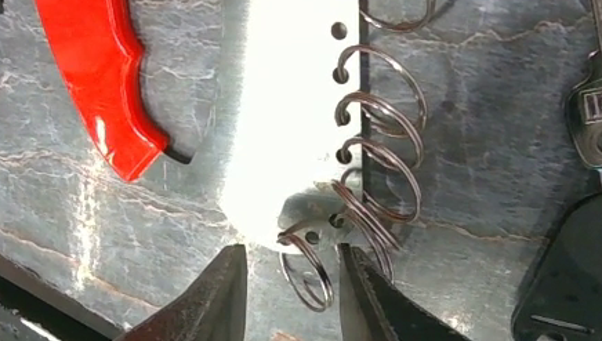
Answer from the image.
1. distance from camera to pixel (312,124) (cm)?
Roughly 14.7 centimeters from the viewpoint.
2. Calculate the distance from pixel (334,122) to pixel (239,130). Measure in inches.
~1.1 inches
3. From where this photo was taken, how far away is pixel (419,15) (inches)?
5.0 inches from the camera.
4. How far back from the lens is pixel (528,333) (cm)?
Its depth is about 14.3 centimeters.
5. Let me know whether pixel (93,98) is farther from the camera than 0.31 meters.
No
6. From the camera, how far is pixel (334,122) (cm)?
Depth: 14.3 centimeters.
